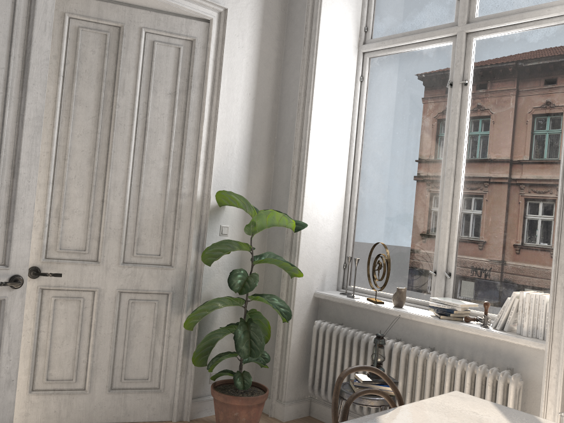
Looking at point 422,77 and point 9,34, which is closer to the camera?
point 9,34

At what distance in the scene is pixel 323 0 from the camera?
13.8ft

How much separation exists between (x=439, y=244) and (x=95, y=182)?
2350 mm

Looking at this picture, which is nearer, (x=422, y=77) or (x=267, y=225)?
(x=267, y=225)

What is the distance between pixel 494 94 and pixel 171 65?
217cm

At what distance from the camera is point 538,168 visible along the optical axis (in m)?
3.47

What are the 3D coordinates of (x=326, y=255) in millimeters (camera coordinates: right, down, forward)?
(347, 340, 4383)

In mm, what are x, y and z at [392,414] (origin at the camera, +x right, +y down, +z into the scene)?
(418, 772, 2171)

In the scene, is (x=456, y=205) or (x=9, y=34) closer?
(x=9, y=34)

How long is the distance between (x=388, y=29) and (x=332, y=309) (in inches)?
85.9

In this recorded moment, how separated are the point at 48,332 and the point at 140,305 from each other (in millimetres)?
606

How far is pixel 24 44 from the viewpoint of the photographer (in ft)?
10.3

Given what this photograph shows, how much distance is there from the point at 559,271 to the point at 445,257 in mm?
1021

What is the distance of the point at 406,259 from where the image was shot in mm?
4100

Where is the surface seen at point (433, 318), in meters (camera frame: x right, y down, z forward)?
(0.95, 0.67, 3.57)

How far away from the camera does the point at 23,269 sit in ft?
10.5

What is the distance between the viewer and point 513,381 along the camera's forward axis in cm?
308

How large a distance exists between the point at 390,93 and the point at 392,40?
0.39 m

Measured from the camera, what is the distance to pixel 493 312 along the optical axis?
3.61m

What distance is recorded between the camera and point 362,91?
4.48 meters

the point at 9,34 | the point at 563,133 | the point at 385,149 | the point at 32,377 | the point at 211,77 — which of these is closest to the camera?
the point at 563,133

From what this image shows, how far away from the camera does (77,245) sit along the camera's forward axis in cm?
371

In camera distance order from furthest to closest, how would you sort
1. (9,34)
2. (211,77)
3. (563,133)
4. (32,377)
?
1. (211,77)
2. (32,377)
3. (9,34)
4. (563,133)
